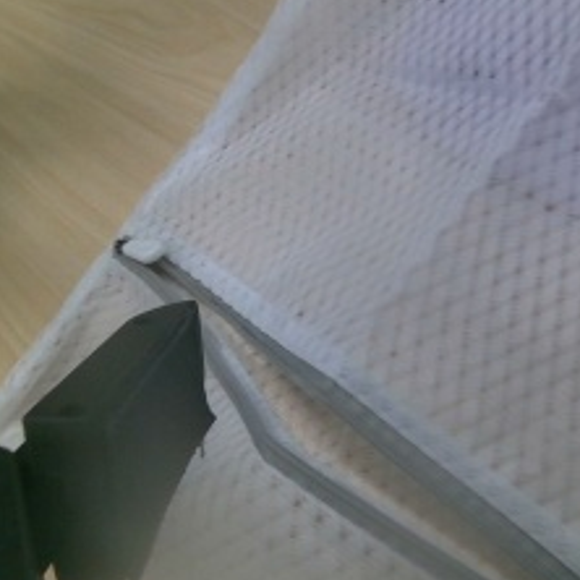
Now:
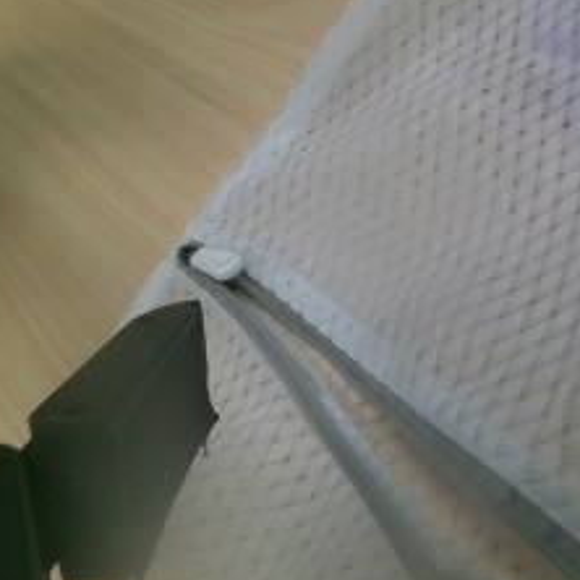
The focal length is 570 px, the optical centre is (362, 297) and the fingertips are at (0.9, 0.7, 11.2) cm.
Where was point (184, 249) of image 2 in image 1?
[119, 241]
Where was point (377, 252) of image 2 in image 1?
[272, 238]
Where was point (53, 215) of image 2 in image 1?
[14, 224]
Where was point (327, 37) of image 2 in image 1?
[237, 72]
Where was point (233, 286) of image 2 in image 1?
[158, 269]
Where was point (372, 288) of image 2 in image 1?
[266, 266]
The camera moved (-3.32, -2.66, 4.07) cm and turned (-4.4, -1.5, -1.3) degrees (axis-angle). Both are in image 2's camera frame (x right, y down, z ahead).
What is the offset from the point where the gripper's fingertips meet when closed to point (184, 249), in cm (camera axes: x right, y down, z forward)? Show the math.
Same point in image 1: (119, 241)
Lens distortion: small
Corrected for the turn = (119, 241) rotated by (4.4, 1.5, 1.3) degrees = (136, 192)
Parallax in y = 192 - 249 = -57 px
Pixels from centre = 192 - 297 = -105 px
Depth = (focal length * move down - pixels from centre * move ahead) / parallax = (570 * (-2.66) - (-105) * 4.07) / (-57) = (-1516.2 - (-427.35)) / (-57) = -1088.85 / (-57) = 19.1 cm
Right of the camera = (x - centre x) * depth / focal length = (184 - 362) * 19.1 / 570 = -6.0 cm
Down from the camera = (y - centre y) * depth / focal length = (249 - 297) * 19.1 / 570 = -1.6 cm
Offset = (right, down, depth) - fingertips = (-6.0, -1.6, 19.1) - (0.9, 0.7, 11.2) = (-6.9, -2.3, 7.9) cm
Is that point where the fingertips would close? no
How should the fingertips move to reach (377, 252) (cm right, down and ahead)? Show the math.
Same point in image 1: (272, 238)
Lens distortion: small
Corrected for the turn = (272, 238) rotated by (4.4, 1.5, 1.3) degrees = (288, 192)
Parallax in x = 288 - 377 = -89 px
Pixels from centre = 288 - 362 = -74 px
Depth = (focal length * move right - pixels from centre * move ahead) / parallax = (570 * (-3.32) - (-74) * 4.07) / (-89) = (-1892.4 - (-301.18)) / (-89) = -1591.22 / (-89) = 17.9 cm
Right of the camera = (x - centre x) * depth / focal length = (377 - 362) * 17.9 / 570 = 0.5 cm
Down from the camera = (y - centre y) * depth / focal length = (252 - 297) * 17.9 / 570 = -1.4 cm
Offset = (right, down, depth) - fingertips = (0.5, -1.4, 17.9) - (0.9, 0.7, 11.2) = (-0.4, -2.1, 6.7) cm
Is that point where the fingertips would close? no
